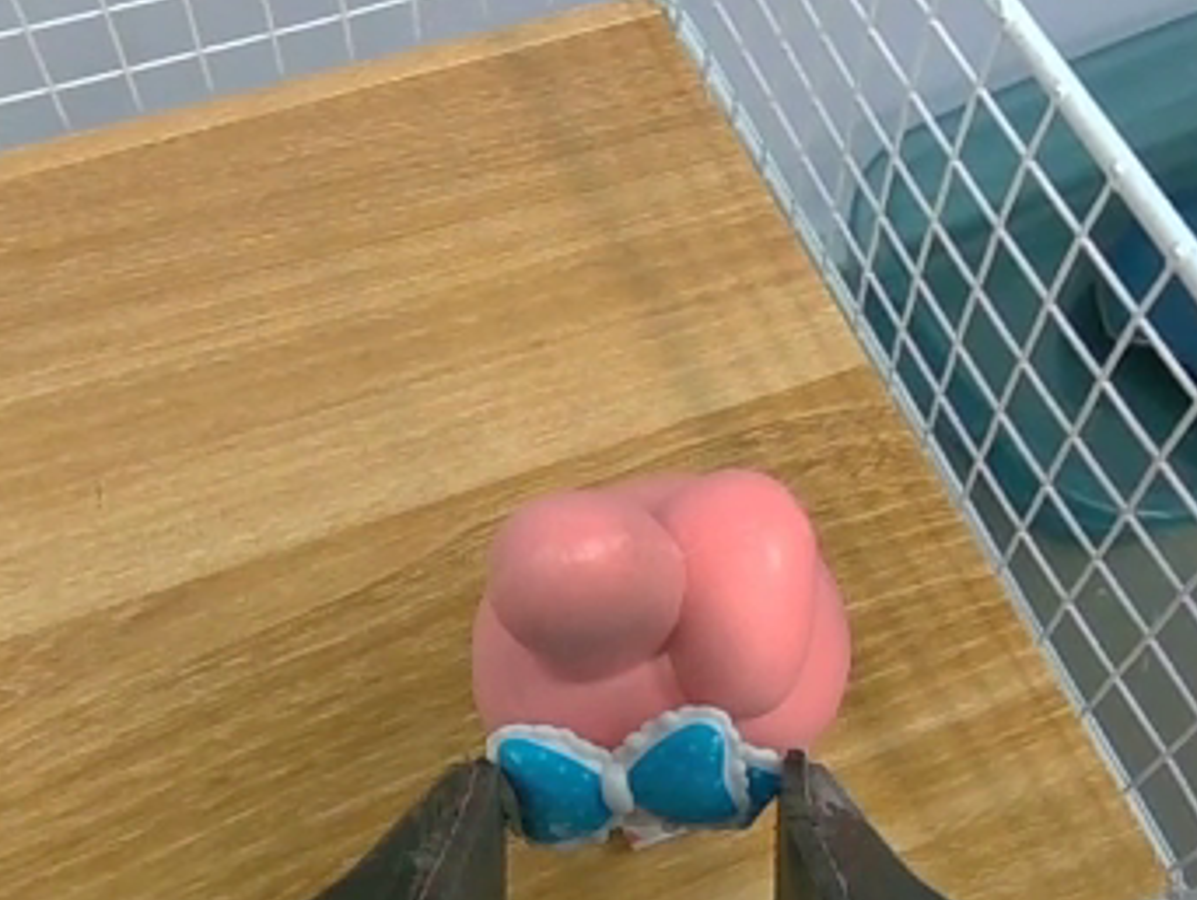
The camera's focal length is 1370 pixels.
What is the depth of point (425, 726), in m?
0.19
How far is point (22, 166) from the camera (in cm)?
23.8
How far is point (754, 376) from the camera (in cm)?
22.3
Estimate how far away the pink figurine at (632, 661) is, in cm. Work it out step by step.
Actual size: about 4.3 cm
Edge pixels: (473, 689), (846, 624)
Size in the image = sqrt((846 - 473)^2 + (689 - 624)^2) = 379 px
Distance = focal length * actual size / size in the image = 1370 * 4.3 / 379 = 15.5 cm
